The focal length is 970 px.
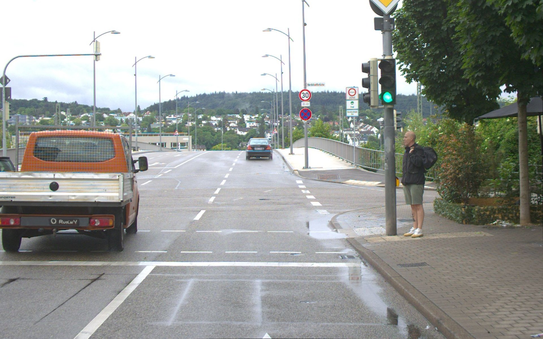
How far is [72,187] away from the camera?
13.9 m

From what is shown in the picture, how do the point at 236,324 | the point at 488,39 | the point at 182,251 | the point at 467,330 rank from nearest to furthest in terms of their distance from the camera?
the point at 467,330, the point at 236,324, the point at 182,251, the point at 488,39

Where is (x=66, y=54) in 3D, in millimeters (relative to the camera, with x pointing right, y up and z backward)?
(-9017, 4954, -43063)

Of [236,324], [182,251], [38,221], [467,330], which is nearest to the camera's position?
[467,330]

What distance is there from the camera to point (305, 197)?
101 ft

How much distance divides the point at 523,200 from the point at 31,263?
12433 millimetres

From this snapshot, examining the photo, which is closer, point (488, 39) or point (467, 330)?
point (467, 330)

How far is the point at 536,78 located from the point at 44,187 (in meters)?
9.13

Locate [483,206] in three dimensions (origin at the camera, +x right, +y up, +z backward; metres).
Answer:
(4.87, -0.91, -22.04)

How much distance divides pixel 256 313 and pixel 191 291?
1.81 meters

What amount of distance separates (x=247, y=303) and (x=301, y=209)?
16161 millimetres

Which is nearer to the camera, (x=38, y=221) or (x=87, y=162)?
(x=38, y=221)

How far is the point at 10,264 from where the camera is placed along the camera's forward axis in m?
13.5

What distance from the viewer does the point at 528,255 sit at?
13.2 m

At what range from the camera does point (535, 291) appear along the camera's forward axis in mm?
9969

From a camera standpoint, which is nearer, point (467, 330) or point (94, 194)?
point (467, 330)

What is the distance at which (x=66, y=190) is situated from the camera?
1386 cm

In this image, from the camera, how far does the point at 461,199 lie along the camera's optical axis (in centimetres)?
2047

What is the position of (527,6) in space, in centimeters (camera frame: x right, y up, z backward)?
(355, 219, -1332)

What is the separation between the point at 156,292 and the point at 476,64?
9551 millimetres

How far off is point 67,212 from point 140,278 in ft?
14.5

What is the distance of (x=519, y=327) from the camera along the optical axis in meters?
8.09

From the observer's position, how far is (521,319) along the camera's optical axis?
846 centimetres
